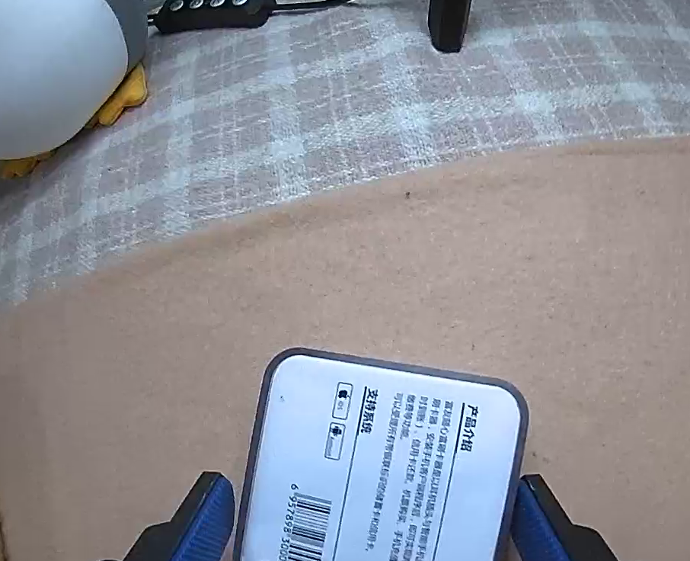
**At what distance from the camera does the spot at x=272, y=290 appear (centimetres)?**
15.6

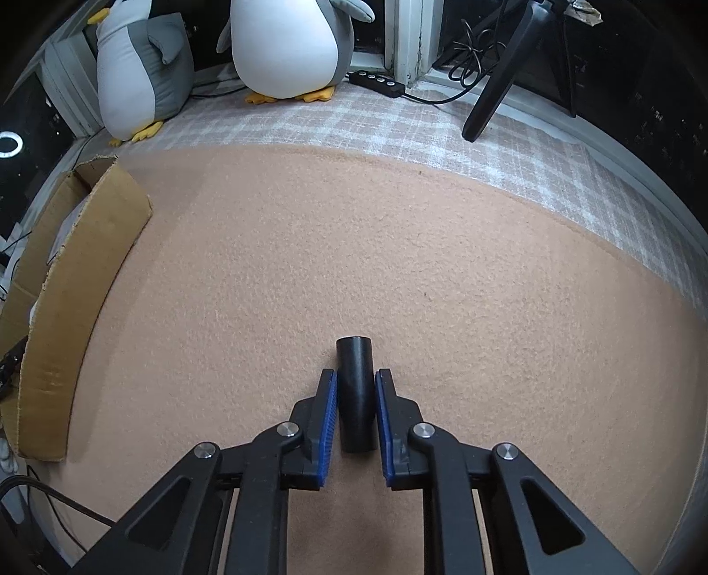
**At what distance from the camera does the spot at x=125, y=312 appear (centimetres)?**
14.9

